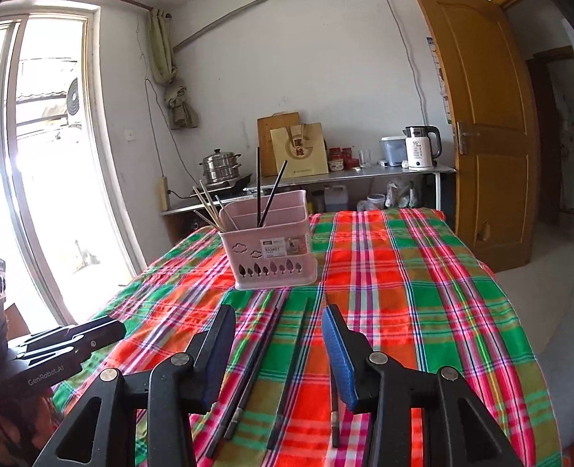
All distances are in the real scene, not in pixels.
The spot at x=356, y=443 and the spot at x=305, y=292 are 25cm apart.
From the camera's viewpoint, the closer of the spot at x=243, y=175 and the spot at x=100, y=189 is the spot at x=100, y=189.
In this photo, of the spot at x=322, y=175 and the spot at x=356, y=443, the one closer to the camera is the spot at x=356, y=443.
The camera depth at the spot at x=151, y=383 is 6cm.
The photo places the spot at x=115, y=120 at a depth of 115cm.
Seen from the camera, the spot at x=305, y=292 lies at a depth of 38cm.
